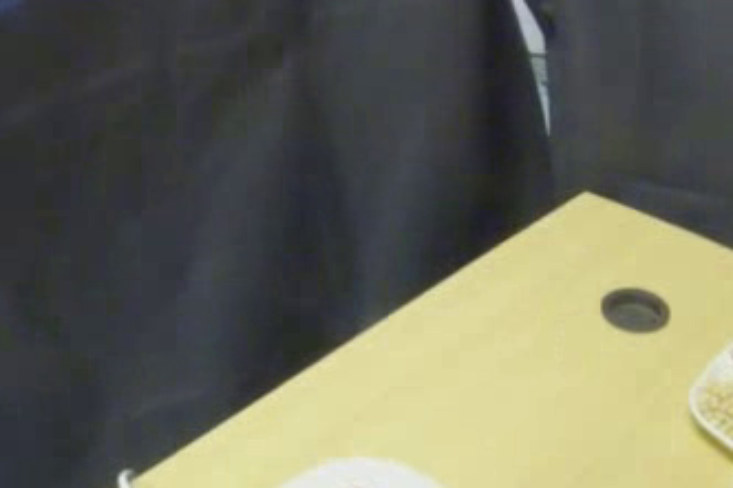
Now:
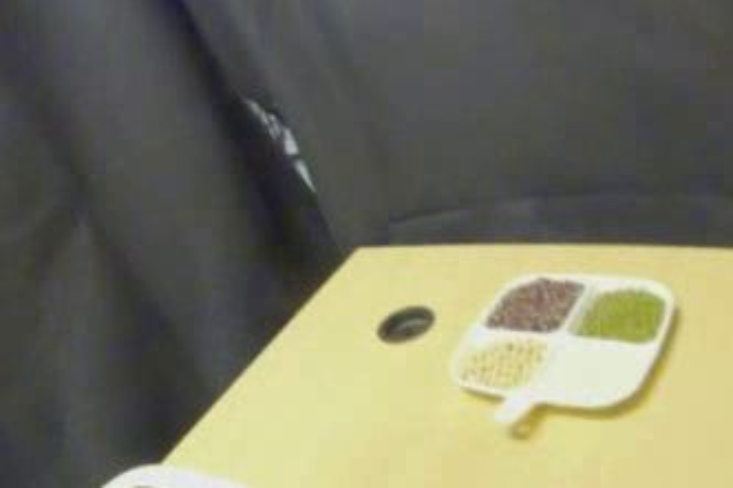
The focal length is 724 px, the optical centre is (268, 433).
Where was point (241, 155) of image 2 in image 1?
[486, 38]
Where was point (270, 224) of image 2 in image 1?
[489, 118]
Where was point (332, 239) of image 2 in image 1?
[551, 162]
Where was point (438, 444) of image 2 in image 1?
[649, 477]
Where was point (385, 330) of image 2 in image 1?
[608, 305]
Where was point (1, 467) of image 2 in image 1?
[98, 311]
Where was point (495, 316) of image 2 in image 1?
out of view
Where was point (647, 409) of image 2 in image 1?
out of view
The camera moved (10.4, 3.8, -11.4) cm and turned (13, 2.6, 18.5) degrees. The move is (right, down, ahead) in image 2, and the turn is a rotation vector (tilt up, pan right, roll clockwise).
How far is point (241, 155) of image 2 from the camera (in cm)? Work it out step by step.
Same point in image 1: (486, 38)
Lens distortion: too large to triangulate
Depth by eye: about 85.3 cm
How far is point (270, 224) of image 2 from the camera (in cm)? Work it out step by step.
Same point in image 1: (489, 118)
Lens distortion: too large to triangulate
Depth by eye: about 90.7 cm
